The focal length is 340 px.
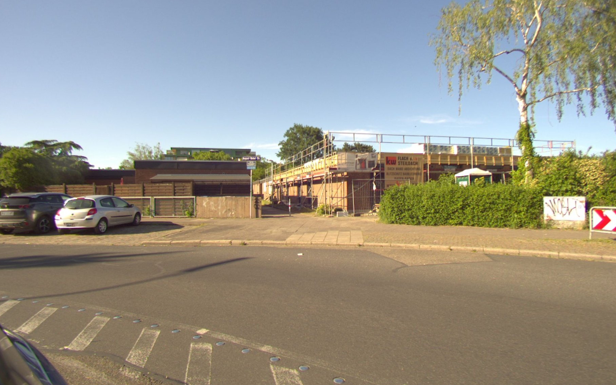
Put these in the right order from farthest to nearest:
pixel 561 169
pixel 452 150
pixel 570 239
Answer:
pixel 452 150, pixel 561 169, pixel 570 239

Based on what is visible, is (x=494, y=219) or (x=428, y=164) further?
(x=428, y=164)

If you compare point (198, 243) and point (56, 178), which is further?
point (56, 178)

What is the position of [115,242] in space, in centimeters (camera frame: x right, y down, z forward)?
(-633, 161, 1106)

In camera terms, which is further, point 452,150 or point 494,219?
point 452,150

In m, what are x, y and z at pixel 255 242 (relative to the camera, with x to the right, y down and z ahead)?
(-1.63, 1.49, 10.43)

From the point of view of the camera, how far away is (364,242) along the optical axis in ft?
31.9

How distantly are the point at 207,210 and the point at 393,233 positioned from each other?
11083mm

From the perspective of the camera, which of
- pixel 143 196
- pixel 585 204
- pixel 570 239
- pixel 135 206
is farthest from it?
pixel 143 196

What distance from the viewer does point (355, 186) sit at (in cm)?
1964

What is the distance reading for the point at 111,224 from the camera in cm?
1394

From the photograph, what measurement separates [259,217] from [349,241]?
29.7 feet

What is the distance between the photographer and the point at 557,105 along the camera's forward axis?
1614 centimetres

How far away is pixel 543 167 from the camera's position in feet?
41.3

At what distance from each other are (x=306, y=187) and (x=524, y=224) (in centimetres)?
1814

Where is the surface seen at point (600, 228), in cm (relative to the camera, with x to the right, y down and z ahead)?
(899, 109, 1049)

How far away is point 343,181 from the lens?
64.9 feet

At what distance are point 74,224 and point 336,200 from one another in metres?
13.6

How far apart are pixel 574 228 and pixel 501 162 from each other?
41.7 ft

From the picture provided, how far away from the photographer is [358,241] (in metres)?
9.83

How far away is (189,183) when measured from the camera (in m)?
20.4

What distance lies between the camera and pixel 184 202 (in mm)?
18583

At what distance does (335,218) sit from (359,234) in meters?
5.42
